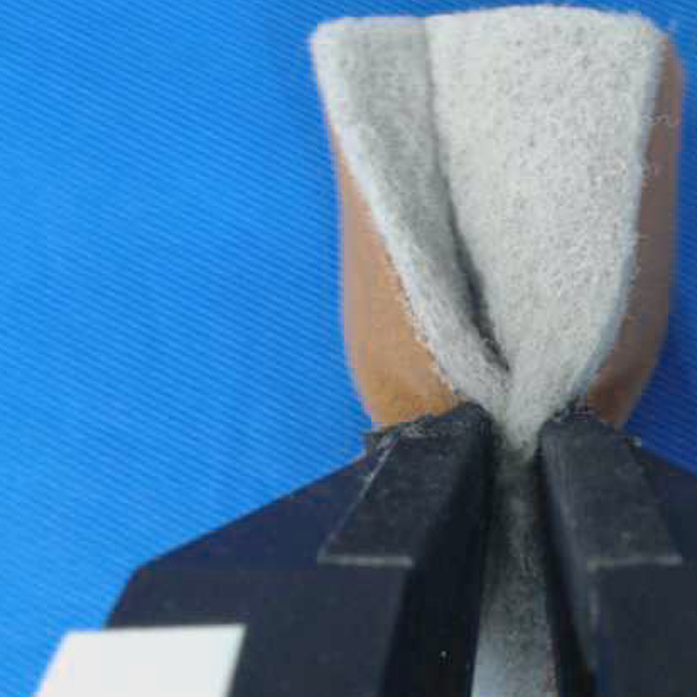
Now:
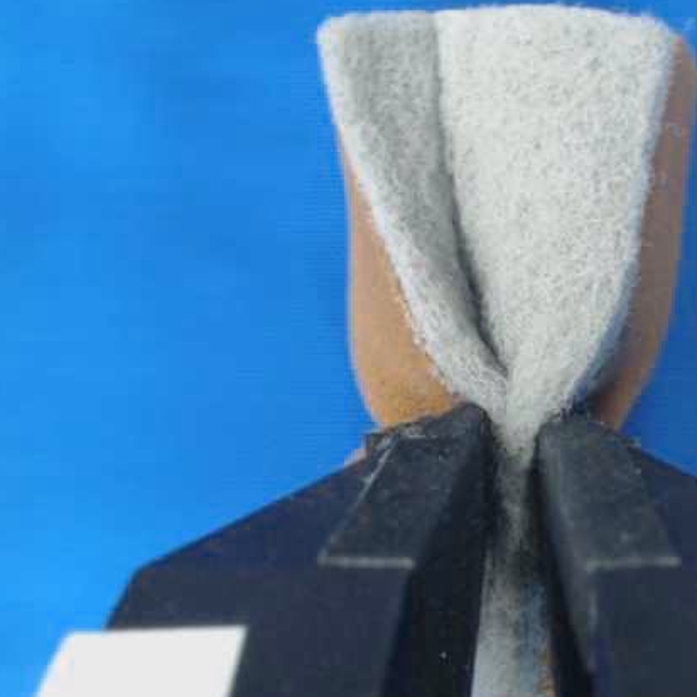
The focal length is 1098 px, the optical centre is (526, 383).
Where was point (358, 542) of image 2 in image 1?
on the gripper
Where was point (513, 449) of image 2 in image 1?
moved
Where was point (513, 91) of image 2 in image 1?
moved
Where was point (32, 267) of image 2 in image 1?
out of view
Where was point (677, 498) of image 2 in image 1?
on the gripper
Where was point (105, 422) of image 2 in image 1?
out of view
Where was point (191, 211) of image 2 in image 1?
out of view
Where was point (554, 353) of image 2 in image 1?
moved
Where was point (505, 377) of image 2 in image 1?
moved
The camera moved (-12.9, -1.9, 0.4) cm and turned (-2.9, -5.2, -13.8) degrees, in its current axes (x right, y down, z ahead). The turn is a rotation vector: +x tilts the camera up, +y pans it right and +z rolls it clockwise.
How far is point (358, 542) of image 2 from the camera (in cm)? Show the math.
Match in image 1: it moves with the camera, so can't triangulate
Depth ≈ 8.9 cm
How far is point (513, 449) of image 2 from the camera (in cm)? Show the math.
Match in image 1: it moved, so can't triangulate
Depth ≈ 14.6 cm
